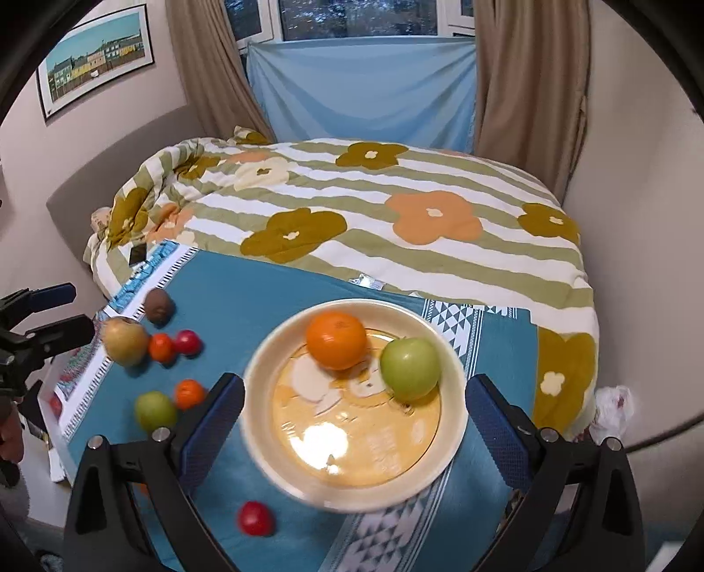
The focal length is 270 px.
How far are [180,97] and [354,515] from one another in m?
1.997

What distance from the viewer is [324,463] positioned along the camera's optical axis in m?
0.196

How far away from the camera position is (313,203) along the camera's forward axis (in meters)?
0.774

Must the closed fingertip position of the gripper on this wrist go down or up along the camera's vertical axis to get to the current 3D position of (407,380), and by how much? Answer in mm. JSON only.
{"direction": "down", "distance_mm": 28}

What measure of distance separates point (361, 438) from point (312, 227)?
0.592 m

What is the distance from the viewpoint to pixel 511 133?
0.880m

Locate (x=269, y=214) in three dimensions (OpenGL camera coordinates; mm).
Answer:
(-255, 261, -775)

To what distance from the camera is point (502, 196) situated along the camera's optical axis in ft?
2.451

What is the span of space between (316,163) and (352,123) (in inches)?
19.45

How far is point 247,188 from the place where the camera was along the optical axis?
0.895m

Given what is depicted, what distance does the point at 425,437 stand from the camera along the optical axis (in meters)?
0.203

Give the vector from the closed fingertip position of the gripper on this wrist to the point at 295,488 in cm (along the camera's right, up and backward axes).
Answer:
(-4.4, -10.4, -3.2)

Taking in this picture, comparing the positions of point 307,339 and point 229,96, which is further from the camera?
point 229,96

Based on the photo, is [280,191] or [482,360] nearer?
[482,360]

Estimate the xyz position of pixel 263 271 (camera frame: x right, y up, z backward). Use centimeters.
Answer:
(-12.2, 3.8, -35.4)

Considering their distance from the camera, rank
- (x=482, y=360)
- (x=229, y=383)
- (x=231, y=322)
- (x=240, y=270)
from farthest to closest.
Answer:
(x=240, y=270), (x=231, y=322), (x=482, y=360), (x=229, y=383)

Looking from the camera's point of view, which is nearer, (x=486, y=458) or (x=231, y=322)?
(x=486, y=458)

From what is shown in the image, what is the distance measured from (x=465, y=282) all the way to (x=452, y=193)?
0.366 m

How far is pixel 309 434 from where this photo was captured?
0.701ft

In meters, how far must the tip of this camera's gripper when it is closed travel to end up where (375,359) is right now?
0.130

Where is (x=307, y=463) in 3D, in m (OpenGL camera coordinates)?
(-0.038, -0.139, -0.195)

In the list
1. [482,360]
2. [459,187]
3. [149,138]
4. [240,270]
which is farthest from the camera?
[149,138]

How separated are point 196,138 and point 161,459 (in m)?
1.644

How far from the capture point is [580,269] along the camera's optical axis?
1.627 feet

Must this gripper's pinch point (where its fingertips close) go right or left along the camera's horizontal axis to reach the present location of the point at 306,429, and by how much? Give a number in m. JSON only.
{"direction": "left", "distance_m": 0.042}

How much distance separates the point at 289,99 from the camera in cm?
118.8

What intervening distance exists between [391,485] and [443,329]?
0.549 feet
